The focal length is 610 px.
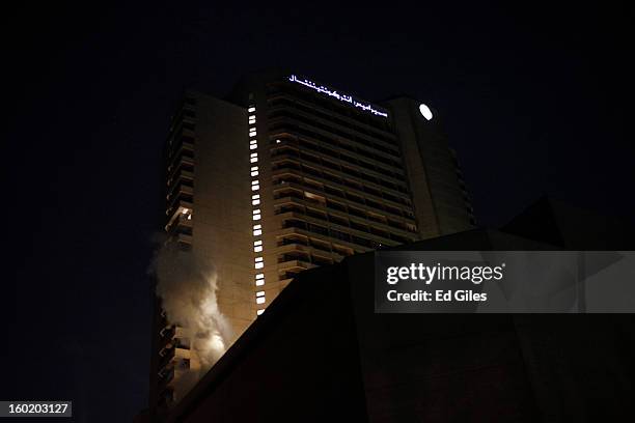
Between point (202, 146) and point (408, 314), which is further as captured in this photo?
point (202, 146)

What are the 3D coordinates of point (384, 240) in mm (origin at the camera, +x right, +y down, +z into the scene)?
(8151, 3475, 74250)

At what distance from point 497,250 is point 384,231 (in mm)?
49558

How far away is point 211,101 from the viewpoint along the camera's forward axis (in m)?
79.6

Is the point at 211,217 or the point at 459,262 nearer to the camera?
the point at 459,262

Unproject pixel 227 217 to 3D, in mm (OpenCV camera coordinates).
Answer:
(-10103, 642, 68625)

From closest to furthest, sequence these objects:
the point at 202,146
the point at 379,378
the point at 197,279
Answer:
the point at 379,378
the point at 197,279
the point at 202,146

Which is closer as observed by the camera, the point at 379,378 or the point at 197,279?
the point at 379,378

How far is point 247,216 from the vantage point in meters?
70.0

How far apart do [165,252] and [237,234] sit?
7.99m

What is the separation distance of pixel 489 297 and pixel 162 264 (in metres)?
47.6

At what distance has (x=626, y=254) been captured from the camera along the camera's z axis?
2869 cm

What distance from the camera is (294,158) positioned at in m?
74.7

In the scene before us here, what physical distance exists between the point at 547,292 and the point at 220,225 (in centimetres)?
4649

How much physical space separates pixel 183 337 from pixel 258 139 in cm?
2920

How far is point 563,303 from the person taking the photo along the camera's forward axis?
83.4ft

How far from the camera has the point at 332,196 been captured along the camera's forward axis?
74.3 m

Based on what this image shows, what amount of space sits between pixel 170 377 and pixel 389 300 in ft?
121

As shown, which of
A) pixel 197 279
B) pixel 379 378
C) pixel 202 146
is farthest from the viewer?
pixel 202 146

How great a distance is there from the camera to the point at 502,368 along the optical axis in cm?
2280

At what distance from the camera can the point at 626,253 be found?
28.7 metres

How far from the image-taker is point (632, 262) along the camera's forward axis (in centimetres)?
2852

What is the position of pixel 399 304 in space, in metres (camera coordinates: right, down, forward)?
(3.42, 3.85, 25.30)
